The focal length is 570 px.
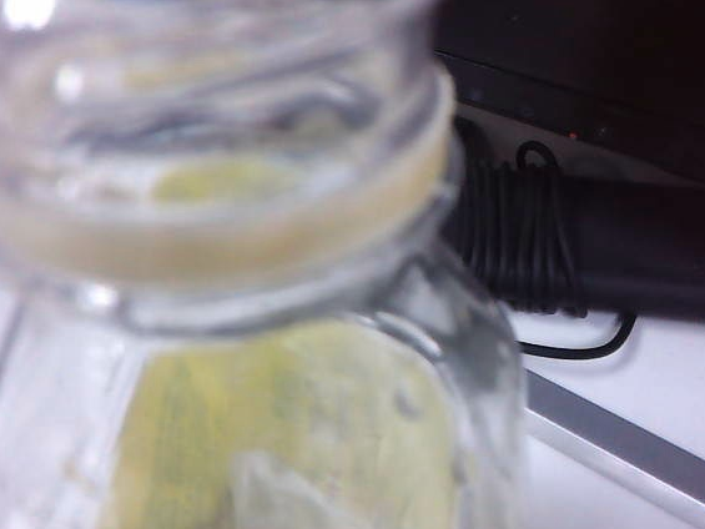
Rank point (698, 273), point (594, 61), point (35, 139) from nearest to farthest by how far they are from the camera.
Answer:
point (594, 61), point (698, 273), point (35, 139)

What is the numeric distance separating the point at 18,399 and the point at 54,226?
0.074m

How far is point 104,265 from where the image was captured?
0.750 feet

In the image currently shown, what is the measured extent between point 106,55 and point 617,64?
0.219 metres

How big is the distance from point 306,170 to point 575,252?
0.120m

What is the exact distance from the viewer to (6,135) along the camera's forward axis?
0.845 ft

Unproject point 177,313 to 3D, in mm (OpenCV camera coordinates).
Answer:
(-65, 18, 213)

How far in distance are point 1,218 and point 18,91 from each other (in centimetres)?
6.6

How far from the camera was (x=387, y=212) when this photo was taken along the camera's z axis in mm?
240

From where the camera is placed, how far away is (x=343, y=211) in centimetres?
24.3

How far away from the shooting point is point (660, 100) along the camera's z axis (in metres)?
0.165

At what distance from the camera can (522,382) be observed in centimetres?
20.4

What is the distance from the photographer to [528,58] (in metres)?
0.181

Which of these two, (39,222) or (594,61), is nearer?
(594,61)

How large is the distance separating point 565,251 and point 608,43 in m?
0.079

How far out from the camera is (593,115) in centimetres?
17.9

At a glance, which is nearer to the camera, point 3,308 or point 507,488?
point 507,488

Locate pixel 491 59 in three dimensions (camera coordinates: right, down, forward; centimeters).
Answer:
(4.6, -6.8, 18.9)

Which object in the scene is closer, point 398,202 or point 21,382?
point 21,382

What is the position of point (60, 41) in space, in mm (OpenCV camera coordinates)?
(-133, -101, 264)

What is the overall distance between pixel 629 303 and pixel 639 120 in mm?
75

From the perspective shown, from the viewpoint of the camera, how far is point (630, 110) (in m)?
0.172

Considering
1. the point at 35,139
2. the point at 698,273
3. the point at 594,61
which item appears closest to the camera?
the point at 594,61
